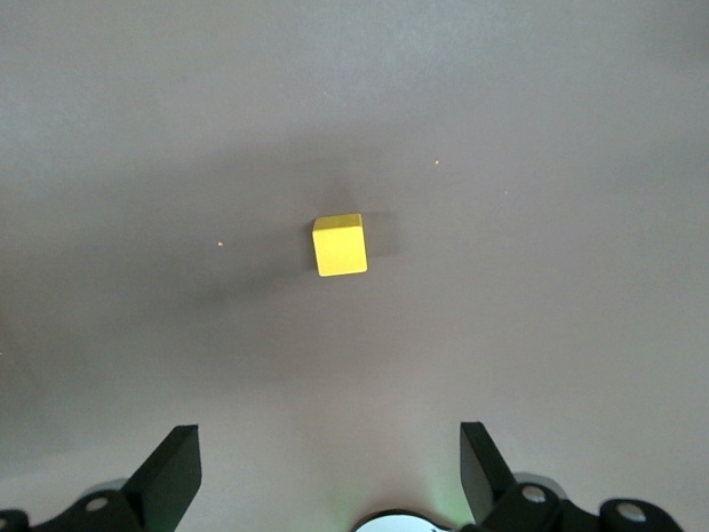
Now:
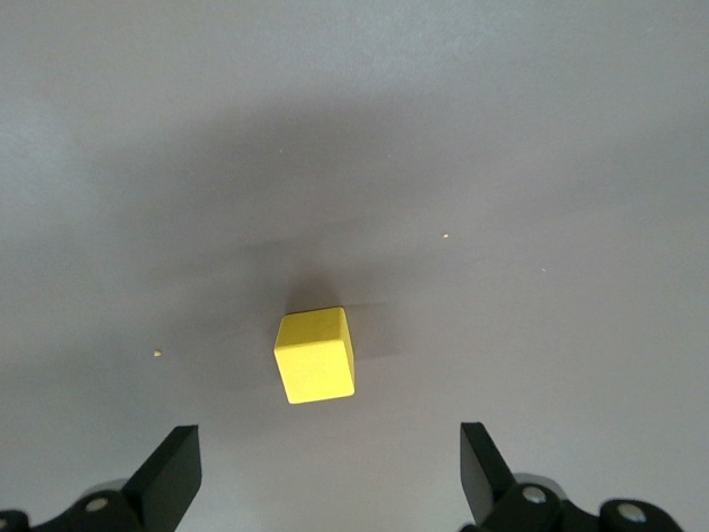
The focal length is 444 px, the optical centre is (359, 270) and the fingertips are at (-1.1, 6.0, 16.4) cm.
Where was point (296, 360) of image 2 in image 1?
[327, 243]
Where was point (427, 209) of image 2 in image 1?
[424, 142]
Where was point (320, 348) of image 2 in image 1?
[344, 233]
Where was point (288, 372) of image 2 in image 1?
[320, 251]
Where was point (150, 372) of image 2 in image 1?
[213, 259]
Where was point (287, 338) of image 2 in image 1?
[321, 227]
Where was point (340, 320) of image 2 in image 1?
[359, 219]
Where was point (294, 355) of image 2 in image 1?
[325, 237]
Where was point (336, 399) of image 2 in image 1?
[355, 274]
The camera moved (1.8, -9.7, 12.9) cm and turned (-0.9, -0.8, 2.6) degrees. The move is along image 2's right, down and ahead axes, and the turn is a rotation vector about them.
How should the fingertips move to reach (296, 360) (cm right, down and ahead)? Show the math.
Same point in image 1: (327, 243)
Lens distortion: small
Without the rotation = (327, 243) rotated by (0.9, 0.8, -2.6) degrees = (332, 237)
Disparity in y = 237 - 360 = -123 px
Pixels from centre = 237 - 270 = -33 px
Depth = (focal length * move down - pixels from centre * move ahead) / disparity = (444 * (-9.7) - (-33) * 12.9) / (-123) = (-4306.8 - (-425.7)) / (-123) = -3881.1 / (-123) = 31.6 cm
Right of the camera = (x - centre x) * depth / focal length = (296 - 359) * 31.6 / 444 = -4.5 cm
Down from the camera = (y - centre y) * depth / focal length = (360 - 270) * 31.6 / 444 = 6.4 cm
From the fingertips = (right, down, depth) - fingertips = (-4.5, 6.4, 31.6) - (-1.1, 6.0, 16.4) = (-3.4, 0.4, 15.2) cm
Is that point where the fingertips would close? no
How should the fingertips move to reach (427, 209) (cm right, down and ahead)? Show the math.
Same point in image 1: (424, 142)
Lens distortion: small
Without the rotation = (424, 142) rotated by (0.9, 0.8, -2.6) degrees = (425, 131)
Disparity in y = 131 - 209 = -78 px
Pixels from centre = 131 - 270 = -139 px
Depth = (focal length * move down - pixels from centre * move ahead) / disparity = (444 * (-9.7) - (-139) * 12.9) / (-78) = (-4306.8 - (-1793.1)) / (-78) = -2513.7 / (-78) = 32.2 cm
Right of the camera = (x - centre x) * depth / focal length = (427 - 359) * 32.2 / 444 = 4.9 cm
Down from the camera = (y - centre y) * depth / focal length = (209 - 270) * 32.2 / 444 = -4.4 cm
From the fingertips = (right, down, depth) - fingertips = (4.9, -4.4, 32.2) - (-1.1, 6.0, 16.4) = (6.0, -10.4, 15.8) cm
Is that point where the fingertips would close? no
